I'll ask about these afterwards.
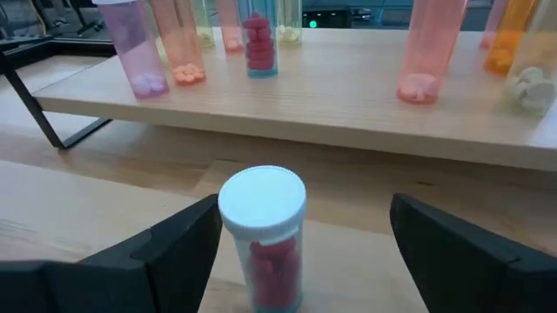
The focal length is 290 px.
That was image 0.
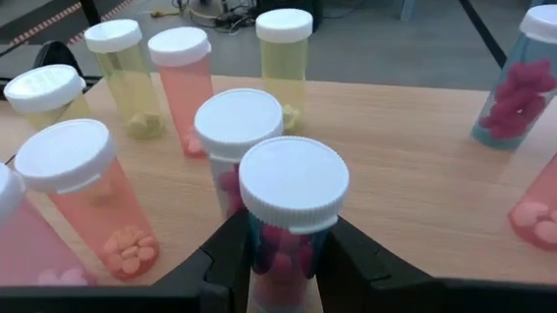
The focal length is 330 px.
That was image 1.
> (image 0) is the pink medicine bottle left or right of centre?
right
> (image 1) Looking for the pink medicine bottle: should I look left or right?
left
